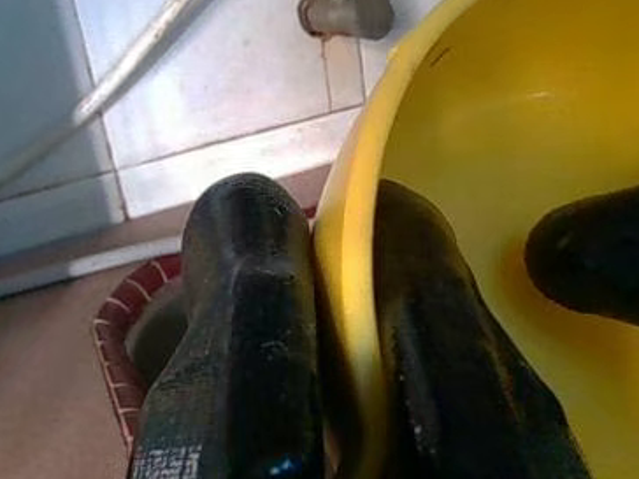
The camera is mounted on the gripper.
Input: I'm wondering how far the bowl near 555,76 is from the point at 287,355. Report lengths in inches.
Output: 4.0 inches.
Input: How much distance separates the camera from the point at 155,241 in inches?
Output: 16.5 inches.
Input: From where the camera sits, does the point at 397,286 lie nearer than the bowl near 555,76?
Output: Yes.
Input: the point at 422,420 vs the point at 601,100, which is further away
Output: The point at 601,100.
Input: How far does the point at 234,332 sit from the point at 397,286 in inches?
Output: 0.8 inches.
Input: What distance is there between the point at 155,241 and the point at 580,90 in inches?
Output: 12.4 inches.
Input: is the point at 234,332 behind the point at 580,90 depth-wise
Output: No.
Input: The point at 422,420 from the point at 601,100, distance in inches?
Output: 4.2 inches.
